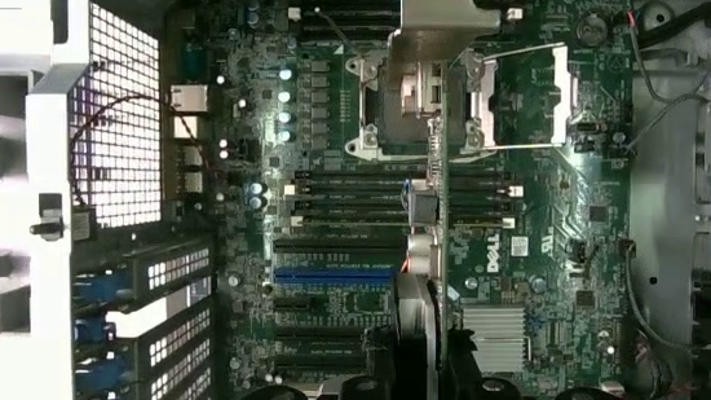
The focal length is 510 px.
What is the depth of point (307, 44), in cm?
34.8
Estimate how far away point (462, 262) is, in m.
0.35
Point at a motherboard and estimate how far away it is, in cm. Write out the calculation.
Position in the image: (314, 197)
Edge pixels: (180, 185), (628, 185)
Span in the image = 628 - 180 = 448 px
True span ≈ 30.3 cm
Distance from the camera = focal length · true span / span in the image = 510 · 30.3 / 448 = 34.5 cm
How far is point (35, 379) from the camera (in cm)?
20.7
